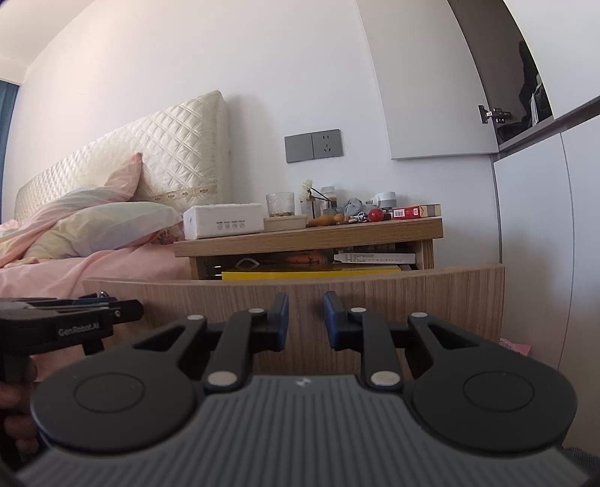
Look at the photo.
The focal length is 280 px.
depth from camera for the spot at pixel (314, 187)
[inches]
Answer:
32.0
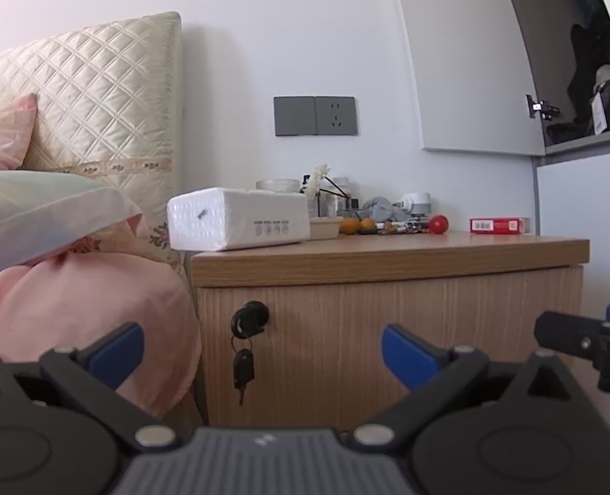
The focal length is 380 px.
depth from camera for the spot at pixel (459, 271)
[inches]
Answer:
11.7
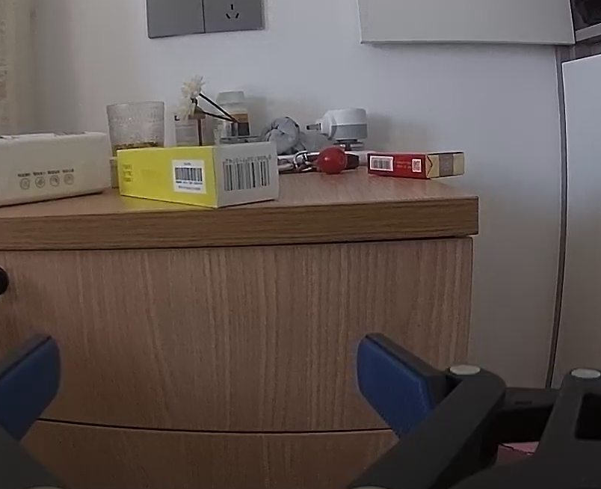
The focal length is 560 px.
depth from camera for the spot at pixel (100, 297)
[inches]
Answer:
14.6
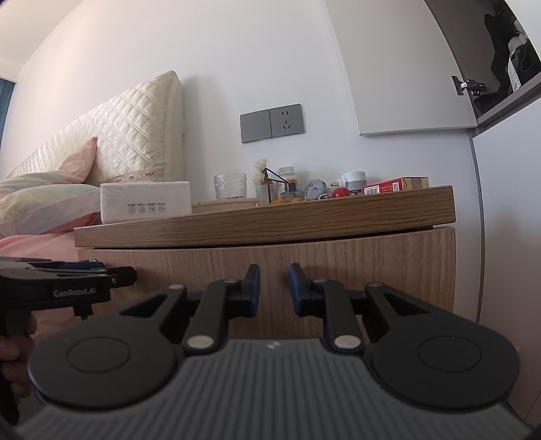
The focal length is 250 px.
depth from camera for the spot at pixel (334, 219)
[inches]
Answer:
6.2
